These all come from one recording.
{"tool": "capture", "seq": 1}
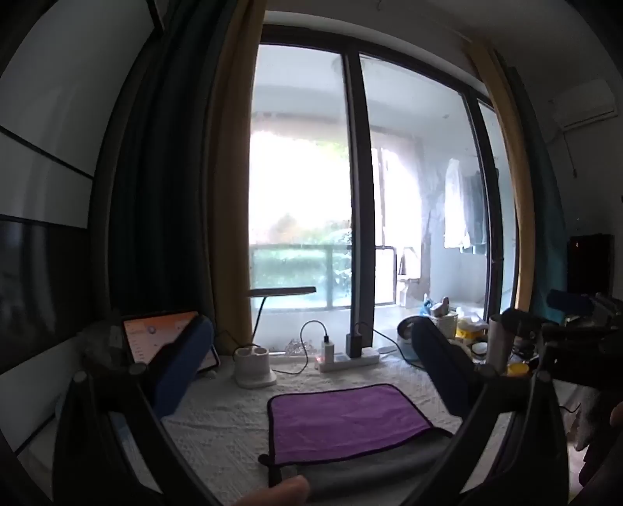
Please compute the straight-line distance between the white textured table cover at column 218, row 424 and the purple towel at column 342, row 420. Estimated: 9.5in.
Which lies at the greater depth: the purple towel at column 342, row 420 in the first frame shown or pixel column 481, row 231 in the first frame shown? I'd go with pixel column 481, row 231 in the first frame shown.
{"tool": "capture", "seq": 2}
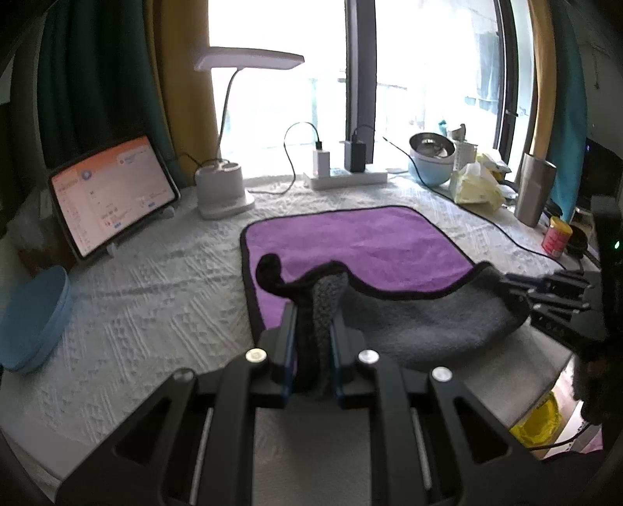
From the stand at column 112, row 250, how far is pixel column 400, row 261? I'd say 17.4in.
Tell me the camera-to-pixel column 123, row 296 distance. Its depth is about 9.2in.
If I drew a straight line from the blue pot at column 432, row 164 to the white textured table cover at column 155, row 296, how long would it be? The distance is about 22.1in.
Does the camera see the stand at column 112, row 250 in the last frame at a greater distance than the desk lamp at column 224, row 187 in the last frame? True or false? False
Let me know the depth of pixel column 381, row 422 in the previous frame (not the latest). Close to 14.1in.
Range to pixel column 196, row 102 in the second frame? 15.1in.
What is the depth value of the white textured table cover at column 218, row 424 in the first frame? That's 13.5in.
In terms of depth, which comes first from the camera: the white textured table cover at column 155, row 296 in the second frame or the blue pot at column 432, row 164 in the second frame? Going with the white textured table cover.
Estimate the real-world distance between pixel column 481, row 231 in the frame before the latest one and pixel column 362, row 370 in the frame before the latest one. My estimate is 40.6in.
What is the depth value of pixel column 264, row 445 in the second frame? The camera is 4.9in from pixel column 264, row 445 in the second frame.
